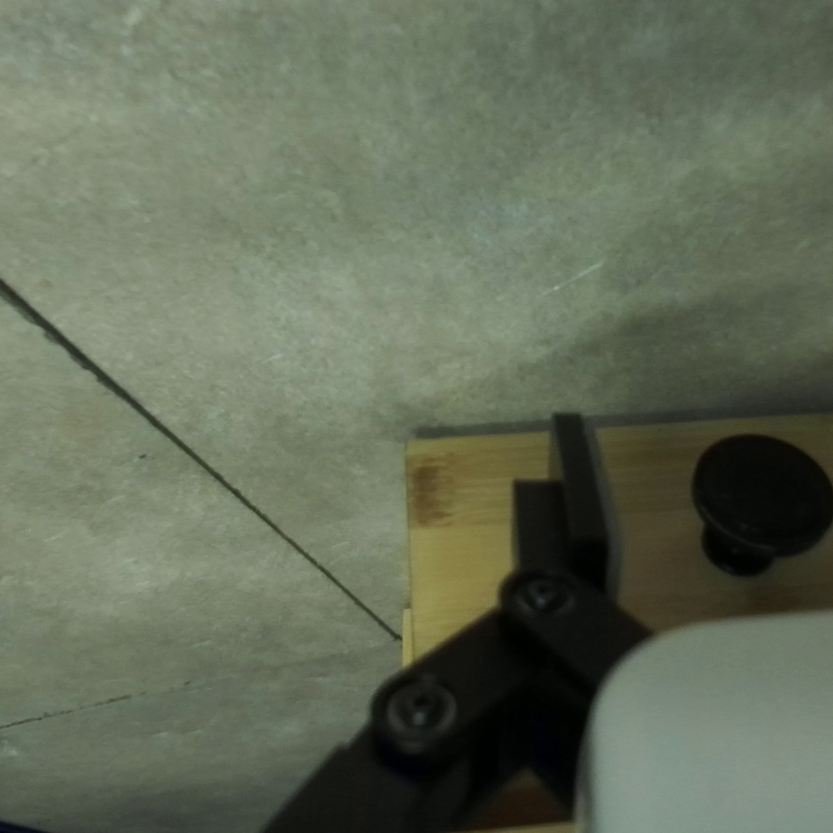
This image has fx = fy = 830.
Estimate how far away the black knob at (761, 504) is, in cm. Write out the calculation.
Physical span ≈ 3.0 cm
Opposite edges: (729, 436), (786, 556)
Span in the image = √((786 − 729)² + (556 − 436)²) = 133 px
Depth = focal length × physical span ÷ span in the image = 830 × 3.0 ÷ 133 = 18.7 cm
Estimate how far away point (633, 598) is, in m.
0.188
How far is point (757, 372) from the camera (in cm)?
21.8
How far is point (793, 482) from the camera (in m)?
0.179
